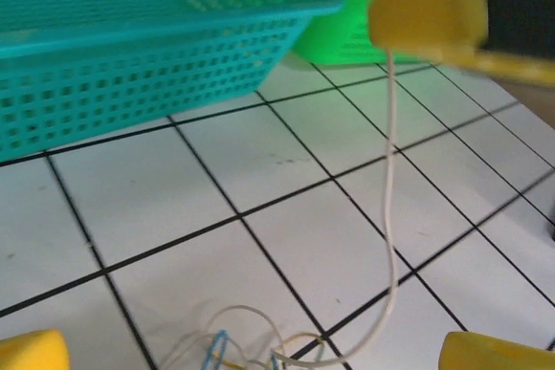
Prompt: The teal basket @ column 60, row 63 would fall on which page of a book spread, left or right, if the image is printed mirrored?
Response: right

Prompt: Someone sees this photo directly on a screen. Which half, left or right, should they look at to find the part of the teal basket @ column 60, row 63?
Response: left

